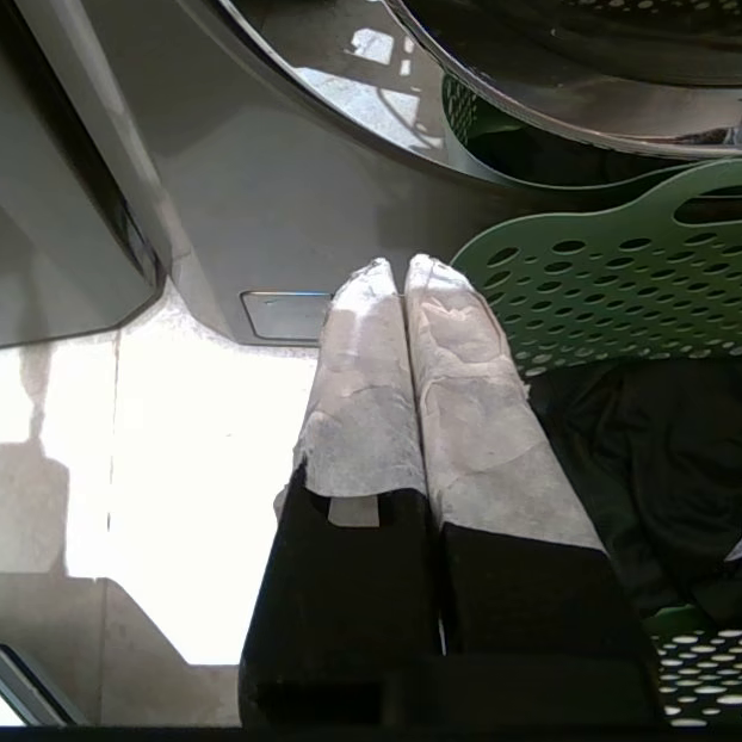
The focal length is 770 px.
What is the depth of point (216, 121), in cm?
37.1
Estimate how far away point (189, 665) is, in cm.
62.0
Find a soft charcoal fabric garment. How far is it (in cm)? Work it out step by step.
Position in the image: (681, 436)
Edges: (685, 361), (694, 603)
Size in pixels = sqrt((694 - 685)^2 + (603 - 361)^2) = 242 px
Physical size: about 18.8 cm
Distance = focal length * physical size / size in pixels = 770 * 18.8 / 242 = 59.8 cm
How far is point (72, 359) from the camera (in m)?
0.715
